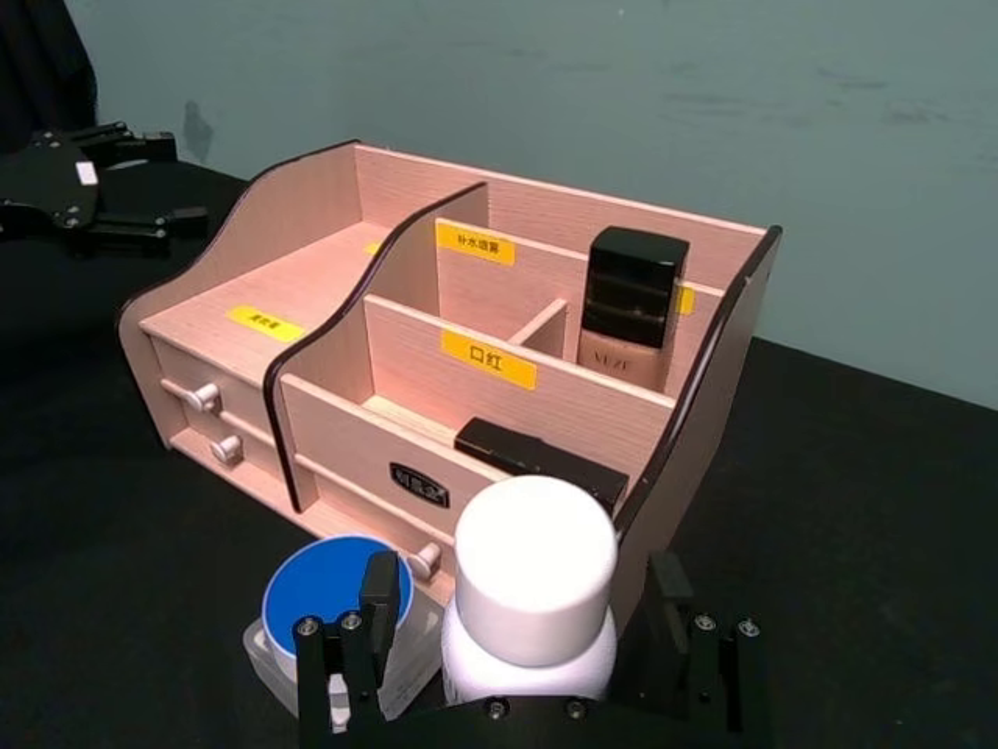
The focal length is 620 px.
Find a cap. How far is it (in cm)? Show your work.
Position in the image: (635, 266)
Edge pixels: (616, 338), (644, 231)
Size in pixels = √((644 - 616)² + (338 - 231)²) = 111 px
Actual size ≈ 4.7 cm
Depth = focal length · actual size / size in pixels = 620 · 4.7 / 111 = 26.3 cm
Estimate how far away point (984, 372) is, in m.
0.41
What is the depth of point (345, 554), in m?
0.24
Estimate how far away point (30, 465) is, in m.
0.35
